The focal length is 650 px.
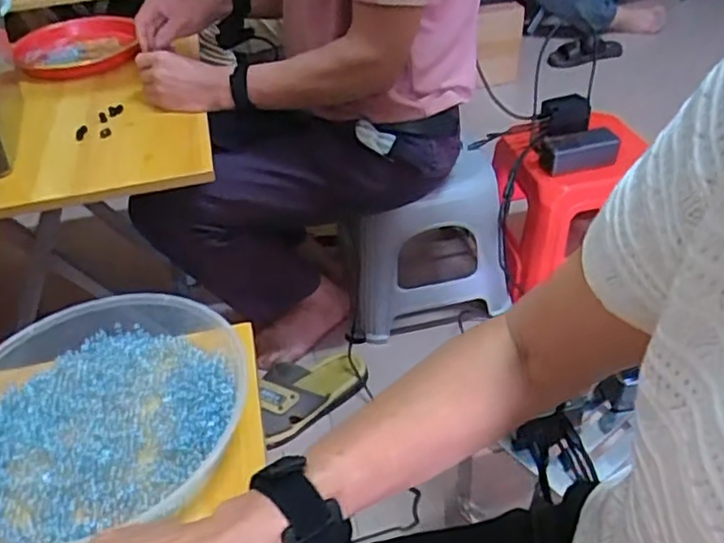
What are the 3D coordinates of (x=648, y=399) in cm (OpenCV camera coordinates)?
(12.5, 5.6, 28.3)

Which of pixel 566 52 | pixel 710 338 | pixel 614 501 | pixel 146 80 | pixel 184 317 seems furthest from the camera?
pixel 566 52

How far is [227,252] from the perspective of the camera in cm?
99.0

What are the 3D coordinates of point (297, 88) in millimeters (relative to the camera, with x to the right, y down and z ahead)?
(-85, -242, 852)

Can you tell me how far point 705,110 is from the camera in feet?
0.821

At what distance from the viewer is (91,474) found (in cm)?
46.4

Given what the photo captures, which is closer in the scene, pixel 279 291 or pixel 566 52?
pixel 279 291

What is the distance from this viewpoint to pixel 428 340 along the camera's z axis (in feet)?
4.062

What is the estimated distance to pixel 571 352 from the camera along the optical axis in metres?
0.370

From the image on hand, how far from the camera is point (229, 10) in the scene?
1.008 metres

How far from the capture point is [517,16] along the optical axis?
6.071 ft

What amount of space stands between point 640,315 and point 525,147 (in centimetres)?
94.5

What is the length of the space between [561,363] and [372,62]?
55.6 cm

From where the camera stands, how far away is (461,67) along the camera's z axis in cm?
94.6

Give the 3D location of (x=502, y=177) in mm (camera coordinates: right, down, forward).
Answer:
(266, -178, 1223)

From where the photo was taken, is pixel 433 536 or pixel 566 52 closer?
pixel 433 536

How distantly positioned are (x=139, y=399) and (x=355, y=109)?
20.84 inches

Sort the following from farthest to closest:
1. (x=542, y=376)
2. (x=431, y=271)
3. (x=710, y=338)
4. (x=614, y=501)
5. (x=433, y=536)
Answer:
(x=431, y=271)
(x=433, y=536)
(x=614, y=501)
(x=542, y=376)
(x=710, y=338)

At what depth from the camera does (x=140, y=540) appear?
33.8 cm

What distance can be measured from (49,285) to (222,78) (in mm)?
466

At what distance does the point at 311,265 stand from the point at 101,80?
0.445 m

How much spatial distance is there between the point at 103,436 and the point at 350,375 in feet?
2.160

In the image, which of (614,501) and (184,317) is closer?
(614,501)
